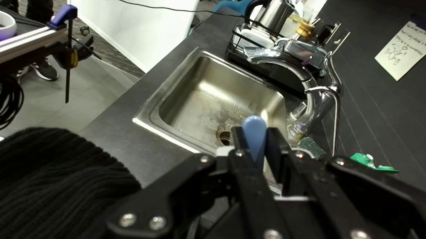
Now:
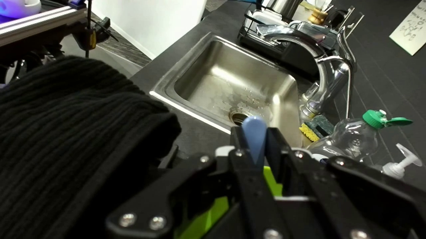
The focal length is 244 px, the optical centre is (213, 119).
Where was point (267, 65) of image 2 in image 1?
[255, 82]
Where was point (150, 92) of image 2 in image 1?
[133, 119]
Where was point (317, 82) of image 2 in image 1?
[305, 102]
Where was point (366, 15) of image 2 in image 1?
[352, 32]
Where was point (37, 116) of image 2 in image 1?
out of view
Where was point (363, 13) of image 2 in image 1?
[349, 29]
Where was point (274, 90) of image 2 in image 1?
[262, 106]
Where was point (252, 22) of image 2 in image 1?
[240, 38]
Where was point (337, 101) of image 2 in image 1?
[325, 121]
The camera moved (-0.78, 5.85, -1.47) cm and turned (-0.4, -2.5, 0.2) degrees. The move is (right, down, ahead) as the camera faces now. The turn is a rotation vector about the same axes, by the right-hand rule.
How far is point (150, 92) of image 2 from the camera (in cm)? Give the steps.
Match in image 1: (133, 119)
Lens distortion: small
With the camera's turn undone = (133, 119) rotated by (0.4, 2.5, -0.2) degrees = (145, 118)
Shift in y = 118 − 92 = 26 px
Pixels from centre = 118 − 119 = -1 px
Depth = (focal length × move down − pixels from centre × move ahead) ÷ shift = (244 × 5.85 − (-1) × (-1.47)) ÷ 26 = (1427.4 − 1.47) ÷ 26 = 1425.93 ÷ 26 = 54.8 cm
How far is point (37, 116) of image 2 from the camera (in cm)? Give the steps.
Match in image 1: out of view, so can't triangulate
Depth by eye ≈ 14.6 cm
